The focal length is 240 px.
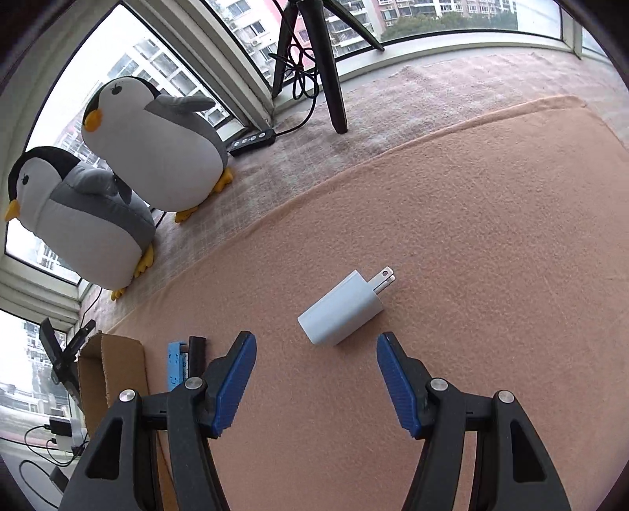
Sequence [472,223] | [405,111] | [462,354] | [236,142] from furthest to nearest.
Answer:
[236,142], [405,111], [472,223], [462,354]

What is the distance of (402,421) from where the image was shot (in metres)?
0.070

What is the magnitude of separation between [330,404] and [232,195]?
0.241 m

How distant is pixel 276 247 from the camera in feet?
0.690

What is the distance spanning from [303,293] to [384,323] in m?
0.065

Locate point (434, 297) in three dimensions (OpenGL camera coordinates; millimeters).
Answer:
(79, -16, -148)

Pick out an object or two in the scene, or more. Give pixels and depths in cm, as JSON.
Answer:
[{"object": "desk", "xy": [491, 244], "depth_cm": 14.0}, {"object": "white charger", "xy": [340, 311], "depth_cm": 13.5}]

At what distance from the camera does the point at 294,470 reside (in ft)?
0.464

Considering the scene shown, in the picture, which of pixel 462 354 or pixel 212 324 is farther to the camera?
pixel 212 324

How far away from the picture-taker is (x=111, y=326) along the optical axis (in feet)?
1.030

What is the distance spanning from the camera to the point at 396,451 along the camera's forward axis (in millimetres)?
123

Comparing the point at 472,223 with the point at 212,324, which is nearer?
the point at 472,223

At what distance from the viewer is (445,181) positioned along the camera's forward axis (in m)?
0.168

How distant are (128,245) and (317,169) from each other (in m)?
0.277

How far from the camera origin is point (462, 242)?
0.150 m

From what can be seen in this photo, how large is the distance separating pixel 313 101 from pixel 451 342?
30.0 centimetres

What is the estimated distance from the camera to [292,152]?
24.8cm

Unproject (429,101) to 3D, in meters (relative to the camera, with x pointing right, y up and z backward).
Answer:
(0.128, 0.195, -0.202)
